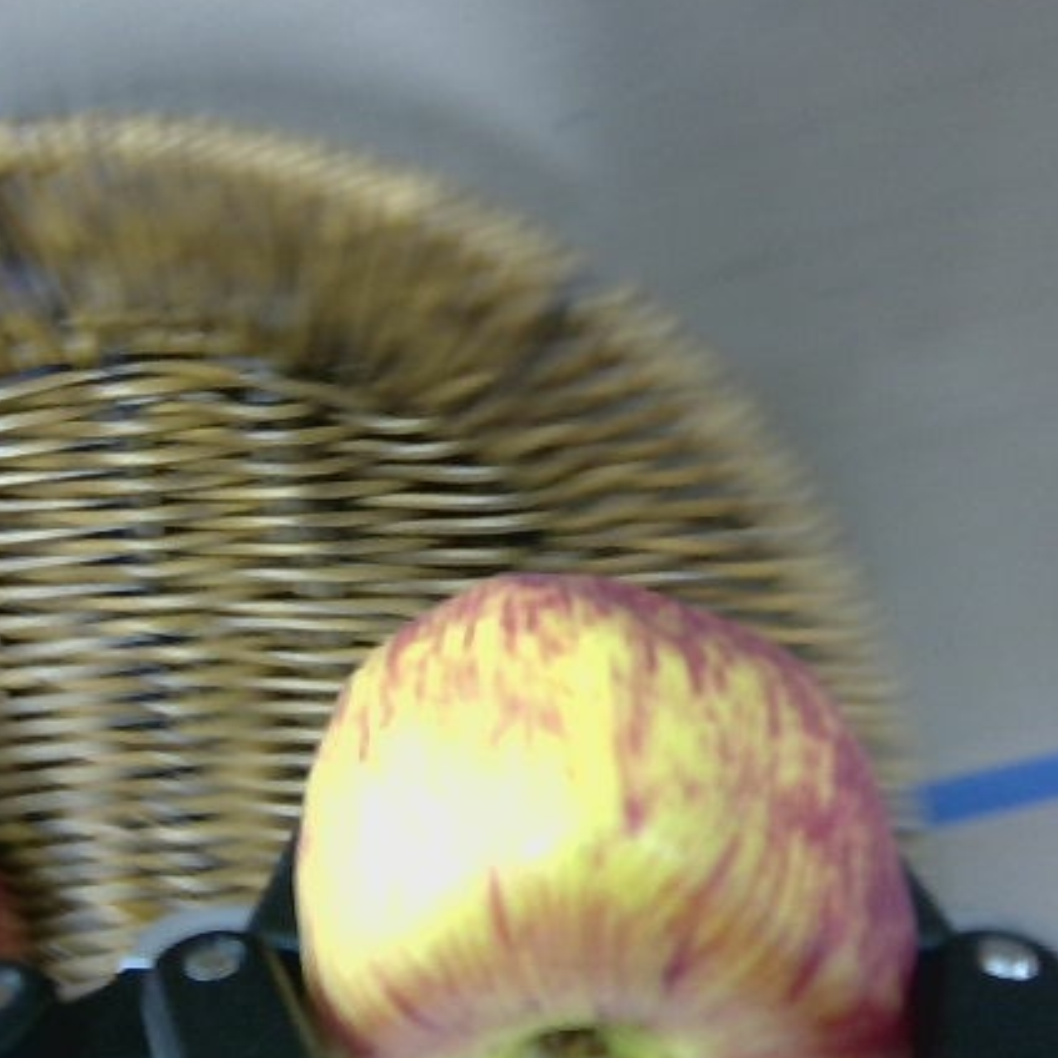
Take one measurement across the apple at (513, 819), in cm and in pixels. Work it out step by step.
True size: about 5.9 cm
Edge pixels: (303, 819), (889, 819)
Apparent size = 889 - 303 = 586 px
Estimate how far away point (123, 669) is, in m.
0.229
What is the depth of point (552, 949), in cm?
10.2
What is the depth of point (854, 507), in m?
0.224
